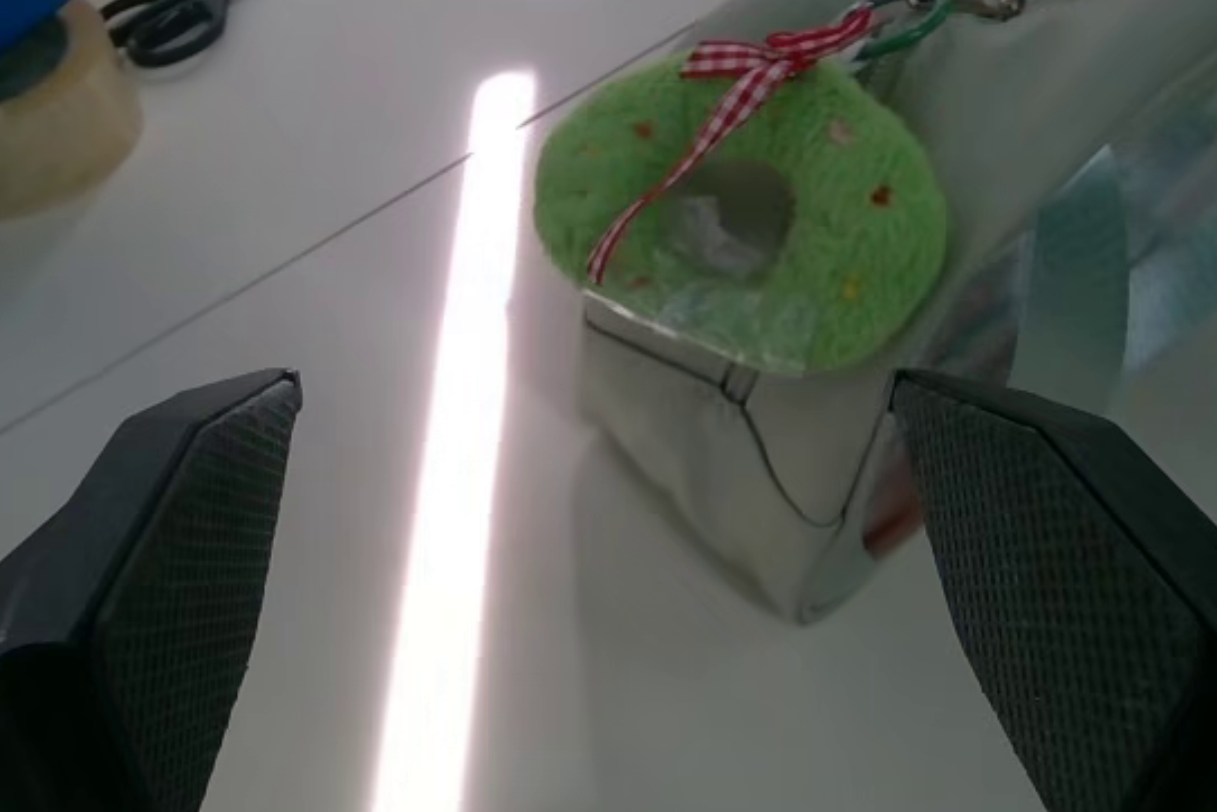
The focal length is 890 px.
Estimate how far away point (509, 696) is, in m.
0.24
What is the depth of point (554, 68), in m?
0.41
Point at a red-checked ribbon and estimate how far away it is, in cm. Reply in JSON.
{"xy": [763, 66], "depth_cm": 15.3}
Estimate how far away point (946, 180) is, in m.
0.15
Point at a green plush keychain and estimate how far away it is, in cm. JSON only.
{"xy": [787, 245], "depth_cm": 15.6}
